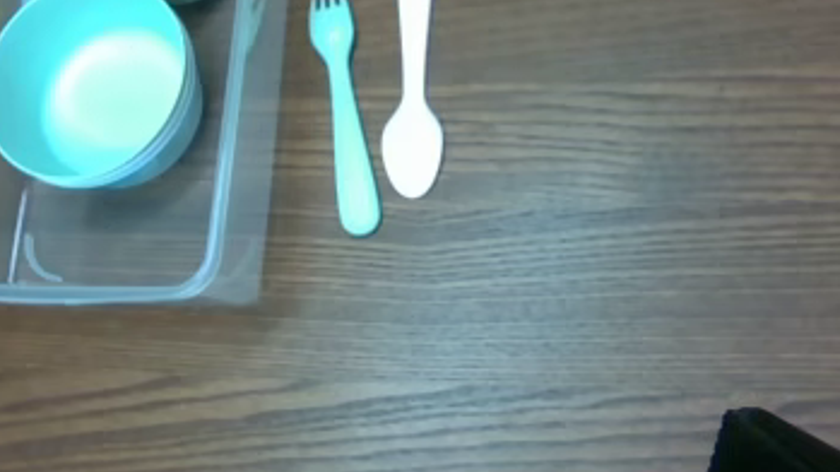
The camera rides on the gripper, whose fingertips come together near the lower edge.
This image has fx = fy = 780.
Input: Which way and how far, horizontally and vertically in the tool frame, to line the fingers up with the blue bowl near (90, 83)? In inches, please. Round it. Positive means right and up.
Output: -6, -3
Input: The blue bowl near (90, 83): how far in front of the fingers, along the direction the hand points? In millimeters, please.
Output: 379
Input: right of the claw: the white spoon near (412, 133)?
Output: Yes.
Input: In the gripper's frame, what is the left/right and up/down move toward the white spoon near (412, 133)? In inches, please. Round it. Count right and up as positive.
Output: 2, -4
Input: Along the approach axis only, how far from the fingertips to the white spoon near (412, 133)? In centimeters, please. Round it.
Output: 33
